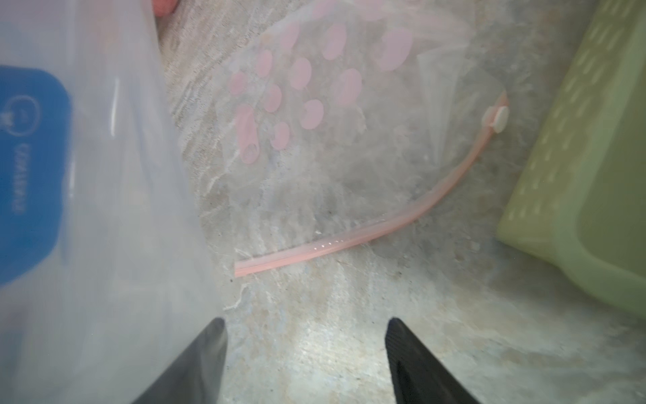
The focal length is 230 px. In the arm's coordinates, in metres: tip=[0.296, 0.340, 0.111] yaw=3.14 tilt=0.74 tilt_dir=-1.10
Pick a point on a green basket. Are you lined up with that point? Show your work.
Green basket: pixel (573, 219)
Going straight down, the gripper lands at: (356, 290)
Offset right in the picture ≈ 0.094 m
Offset up in the picture ≈ 0.041 m
Picture right, in the arm's axes = (cos(yaw), sin(yaw)) = (cos(3.14), sin(3.14)) = (-1.000, 0.002)
Picture up, in the arm's axes = (-sin(yaw), cos(yaw)) = (-0.002, -1.000)
Move = offset right · picture right + offset up · picture up = 0.094 · (-1.000, 0.002) + 0.041 · (-0.002, -1.000) = (-0.094, -0.041) m
Goal = tip + move = (0.296, 0.340) + (-0.094, -0.041) = (0.202, 0.299) m
Length of the move = √((-0.094)² + (-0.041)²) = 0.103 m
Lined up (within 0.02 m)? 0.103 ≥ 0.02, so no
